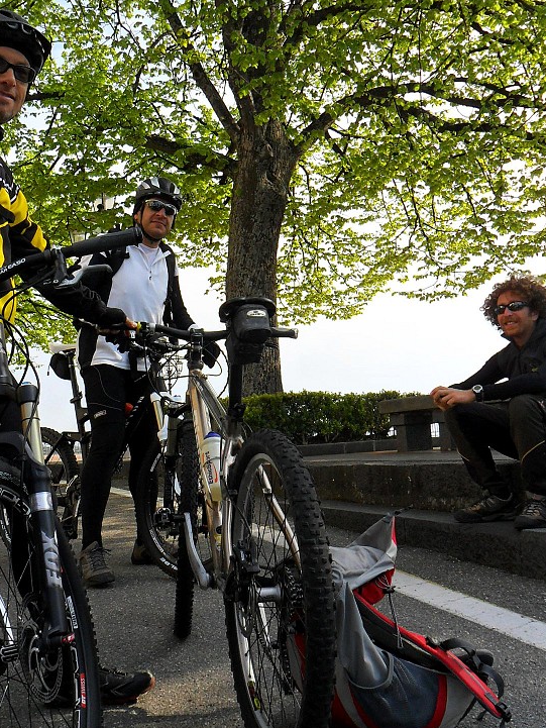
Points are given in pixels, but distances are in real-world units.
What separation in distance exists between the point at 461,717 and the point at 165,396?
103 inches

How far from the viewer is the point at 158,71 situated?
47.1 feet

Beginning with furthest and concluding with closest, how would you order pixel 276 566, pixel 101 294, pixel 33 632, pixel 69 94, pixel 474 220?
pixel 474 220, pixel 69 94, pixel 101 294, pixel 276 566, pixel 33 632

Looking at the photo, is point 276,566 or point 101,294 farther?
point 101,294

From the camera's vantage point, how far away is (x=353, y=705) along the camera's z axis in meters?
2.13

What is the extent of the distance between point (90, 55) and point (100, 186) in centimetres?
293

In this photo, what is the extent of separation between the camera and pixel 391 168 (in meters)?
14.2

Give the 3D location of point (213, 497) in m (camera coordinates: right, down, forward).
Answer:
(-0.22, 0.50, 2.88)

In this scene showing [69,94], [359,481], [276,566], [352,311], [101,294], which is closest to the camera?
[276,566]

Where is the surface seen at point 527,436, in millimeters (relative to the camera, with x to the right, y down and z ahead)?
(1377, 394, 4252)

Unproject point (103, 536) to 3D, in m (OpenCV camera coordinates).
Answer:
(-1.44, 1.46, 6.48)

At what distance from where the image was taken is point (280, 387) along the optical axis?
1263 centimetres

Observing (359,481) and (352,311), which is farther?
(352,311)

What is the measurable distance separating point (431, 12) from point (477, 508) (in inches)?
386

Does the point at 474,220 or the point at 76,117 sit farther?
the point at 474,220

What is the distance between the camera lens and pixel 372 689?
6.89ft

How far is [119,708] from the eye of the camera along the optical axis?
8.70 ft

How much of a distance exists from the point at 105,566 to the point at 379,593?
267 cm

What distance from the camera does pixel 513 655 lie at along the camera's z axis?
9.84ft

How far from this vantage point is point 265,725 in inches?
87.2

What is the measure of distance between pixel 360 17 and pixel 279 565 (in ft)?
37.3

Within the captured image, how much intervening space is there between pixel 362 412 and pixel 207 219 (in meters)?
7.14

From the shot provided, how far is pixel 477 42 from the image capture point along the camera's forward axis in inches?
505
